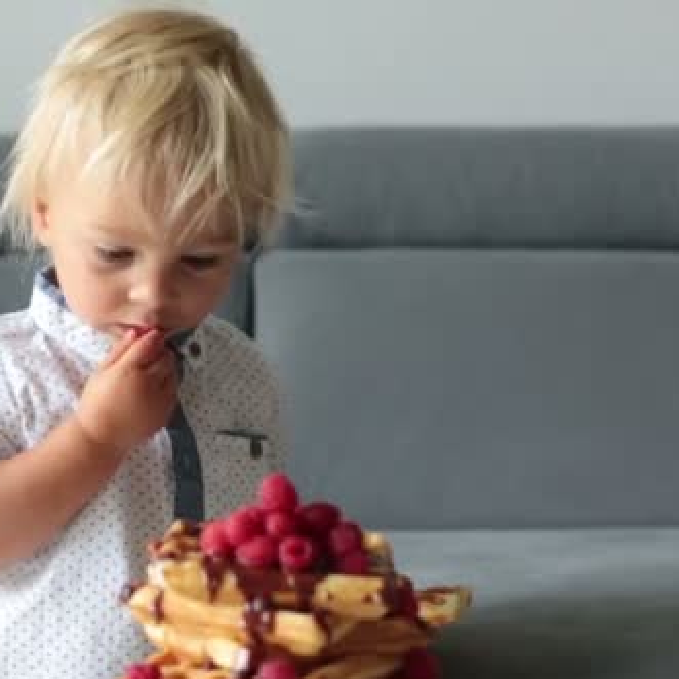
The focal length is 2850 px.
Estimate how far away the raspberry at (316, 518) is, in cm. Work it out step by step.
Edges: (298, 514), (341, 514)
Real size ≈ 2.1 cm
Apparent size = 341 − 298 = 43 px
Distance = focal length × real size / apparent size = 2850 × 2.1 / 43 = 139.2 cm
